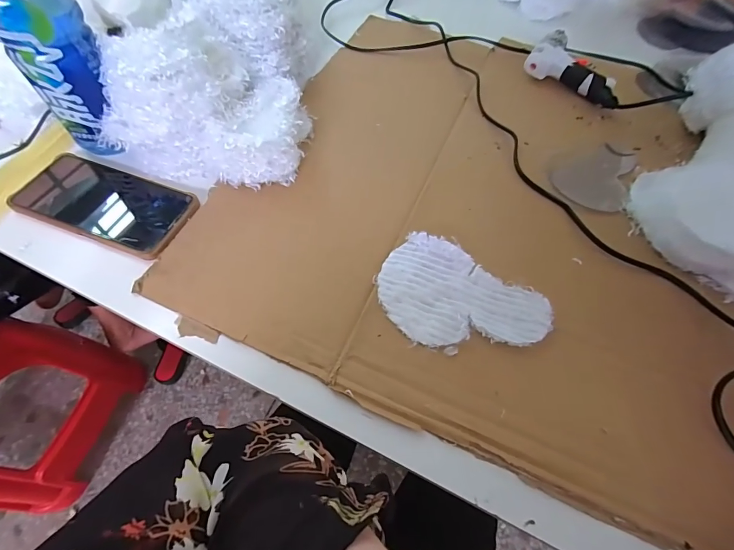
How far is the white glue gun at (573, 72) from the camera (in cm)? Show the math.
Edges: (543, 38), (613, 108)
Actual size: about 12.7 cm
Apparent size = sqrt((613 - 543)^2 + (108 - 38)^2) = 99 px
Focal length: about 370 px
Depth = focal length * actual size / apparent size = 370 * 12.7 / 99 = 47.5 cm
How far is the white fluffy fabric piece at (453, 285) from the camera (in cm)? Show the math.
Edges: (390, 252), (540, 341)
Actual size: about 14.6 cm
Apparent size = sqrt((540 - 390)^2 + (341 - 252)^2) = 174 px
Depth = focal length * actual size / apparent size = 370 * 14.6 / 174 = 31.0 cm
